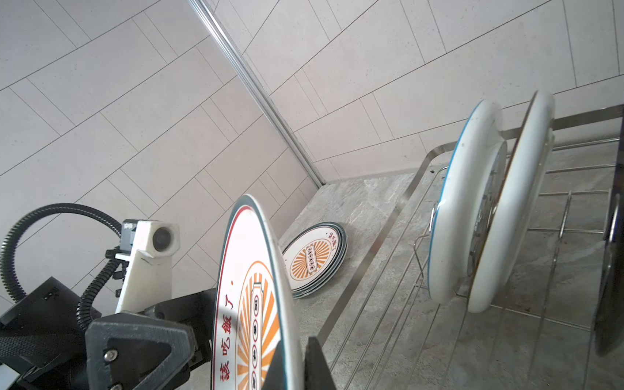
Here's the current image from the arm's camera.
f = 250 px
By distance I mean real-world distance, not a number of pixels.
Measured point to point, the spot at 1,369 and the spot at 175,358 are 0.19 metres apart.
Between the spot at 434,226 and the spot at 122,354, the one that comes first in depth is the spot at 122,354.
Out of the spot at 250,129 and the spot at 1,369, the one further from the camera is the spot at 250,129.
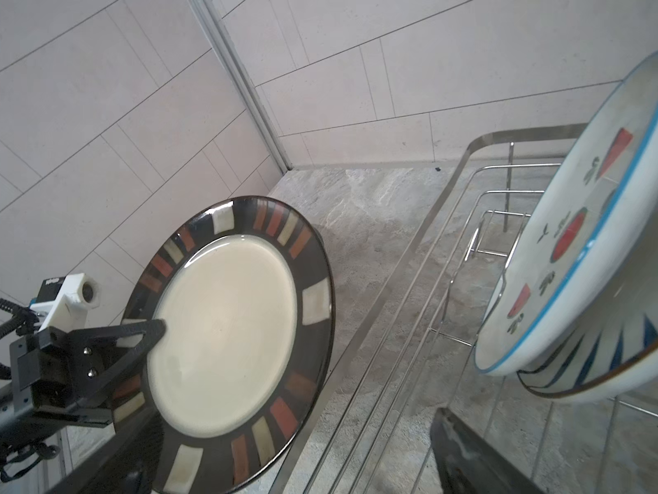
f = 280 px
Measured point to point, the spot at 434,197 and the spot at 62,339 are 0.50 metres apart.
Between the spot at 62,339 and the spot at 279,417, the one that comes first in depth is the spot at 279,417.
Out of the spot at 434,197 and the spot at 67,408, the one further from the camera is the spot at 434,197.
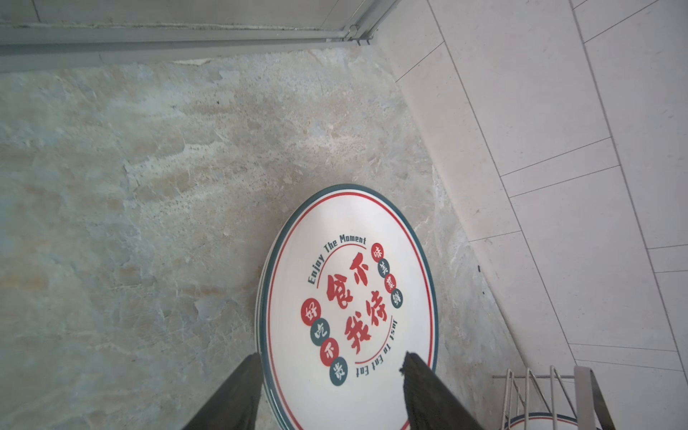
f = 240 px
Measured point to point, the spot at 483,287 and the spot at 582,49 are 0.33 metres apart.
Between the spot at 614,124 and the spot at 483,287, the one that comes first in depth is the spot at 614,124.
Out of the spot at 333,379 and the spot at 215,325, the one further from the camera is the spot at 333,379.
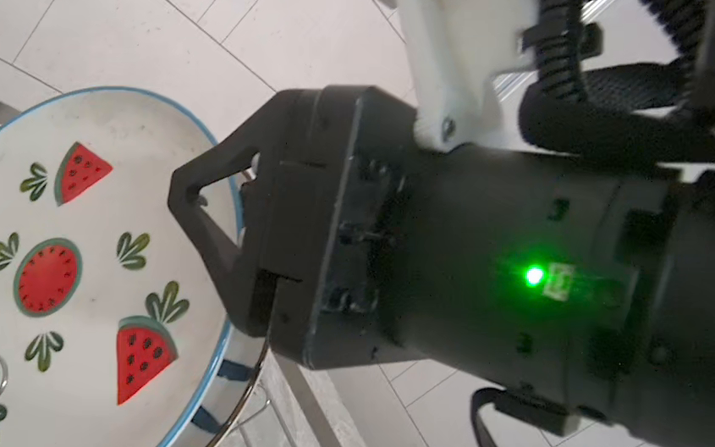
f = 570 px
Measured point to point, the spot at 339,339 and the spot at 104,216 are 0.17 metres apart.
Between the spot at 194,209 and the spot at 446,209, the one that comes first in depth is the spot at 446,209.
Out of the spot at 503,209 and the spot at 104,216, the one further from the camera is the spot at 104,216.
